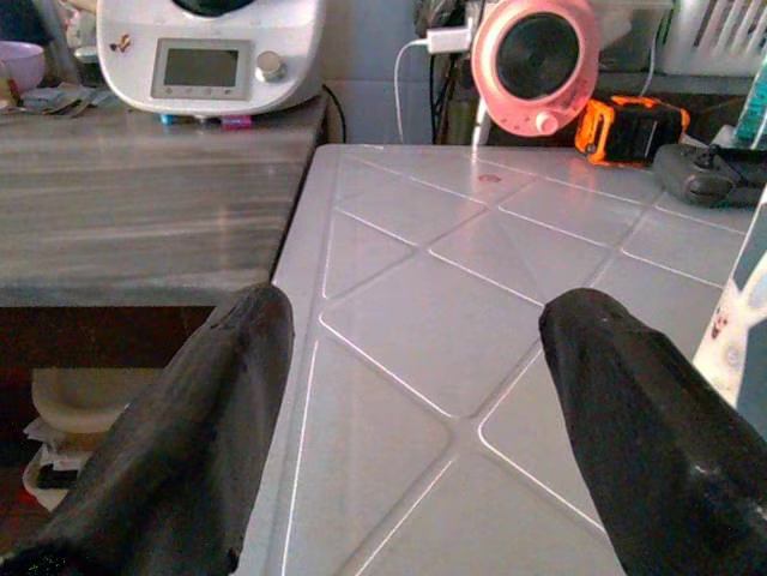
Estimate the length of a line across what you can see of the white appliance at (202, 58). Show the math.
Actual span ≈ 27.2 cm
Endpoints: (100, 58), (315, 58)
Apparent span = 315 − 100 = 215 px
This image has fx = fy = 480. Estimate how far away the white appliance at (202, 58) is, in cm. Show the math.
Depth = focal length × actual span / apparent span = 480 × 27.2 / 215 = 60.7 cm
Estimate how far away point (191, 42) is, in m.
0.61
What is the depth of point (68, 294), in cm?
28.8
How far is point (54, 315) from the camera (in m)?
0.30
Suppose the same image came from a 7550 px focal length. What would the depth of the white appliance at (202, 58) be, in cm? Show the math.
Depth = focal length × actual span / apparent span = 7550 × 27.2 / 215 = 955.2 cm
